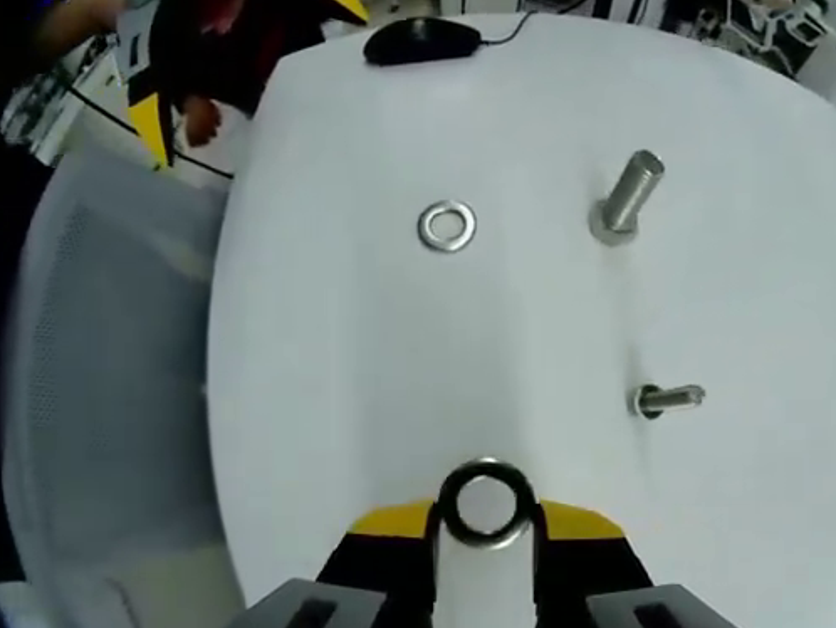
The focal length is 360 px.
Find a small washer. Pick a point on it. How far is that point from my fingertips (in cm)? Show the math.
Where the fingertips would meet: pixel (482, 511), depth: about 12.5 cm
Small washer: pixel (447, 207), depth: about 21.1 cm
Forward = object depth - fingertip depth = 21.1 - 12.5 = 8.6 cm
Right of the fingertips: about -1.9 cm
Down from the fingertips: about -15.0 cm
Straight-line distance = sqrt(forward^2 + right^2 + down^2) = sqrt(8.6^2 + (-1.9)^2 + (-15.0)^2) = 17.4 cm
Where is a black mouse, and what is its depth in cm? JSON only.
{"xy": [383, 47], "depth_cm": 23.1}
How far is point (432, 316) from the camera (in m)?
0.20
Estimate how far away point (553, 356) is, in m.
0.19
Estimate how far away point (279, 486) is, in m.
0.18
